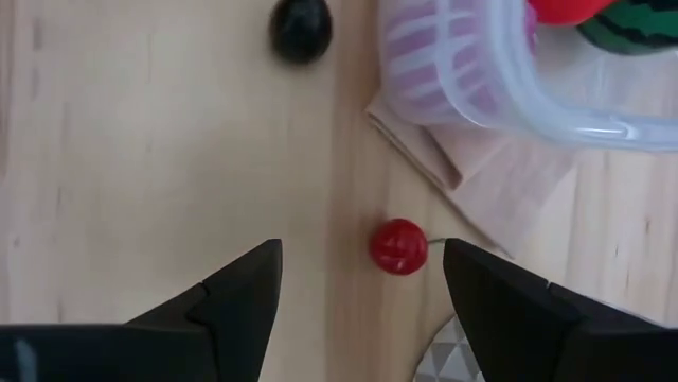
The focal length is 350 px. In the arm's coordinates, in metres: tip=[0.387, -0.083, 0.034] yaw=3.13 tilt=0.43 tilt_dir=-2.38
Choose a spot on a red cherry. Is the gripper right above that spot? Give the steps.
Red cherry: at (398, 244)
Where the gripper would land: (336, 234)
Error right in the picture ≈ 0.021 m
Error up in the picture ≈ -0.003 m
Picture right, in the arm's axes = (cos(yaw), sin(yaw)) = (cos(3.13), sin(3.13)) = (-1.000, 0.012)
Picture up, in the arm's axes = (-sin(yaw), cos(yaw)) = (-0.012, -1.000)
Move = error right × picture right + error up × picture up = 0.021 × (-1.000, 0.012) + (-0.003) × (-0.012, -1.000) = (-0.021, 0.003) m
Goal = tip + move = (0.387, -0.083) + (-0.021, 0.003) = (0.366, -0.080) m
Distance to move = √((-0.021)² + 0.003²) = 0.021 m
Lined up (within 0.02 m)? 0.021 ≥ 0.02, so no
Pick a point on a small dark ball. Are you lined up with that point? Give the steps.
Small dark ball: at (300, 28)
Where the gripper would land: (336, 234)
Error right in the picture ≈ -0.018 m
Error up in the picture ≈ 0.074 m
Picture right, in the arm's axes = (cos(yaw), sin(yaw)) = (cos(3.13), sin(3.13)) = (-1.000, 0.012)
Picture up, in the arm's axes = (-sin(yaw), cos(yaw)) = (-0.012, -1.000)
Move = error right × picture right + error up × picture up = -0.018 × (-1.000, 0.012) + 0.074 × (-0.012, -1.000) = (0.017, -0.074) m
Goal = tip + move = (0.387, -0.083) + (0.017, -0.074) = (0.404, -0.157) m
Distance to move = √(0.017² + (-0.074)²) = 0.076 m
Lined up (within 0.02 m)? 0.076 ≥ 0.02, so no
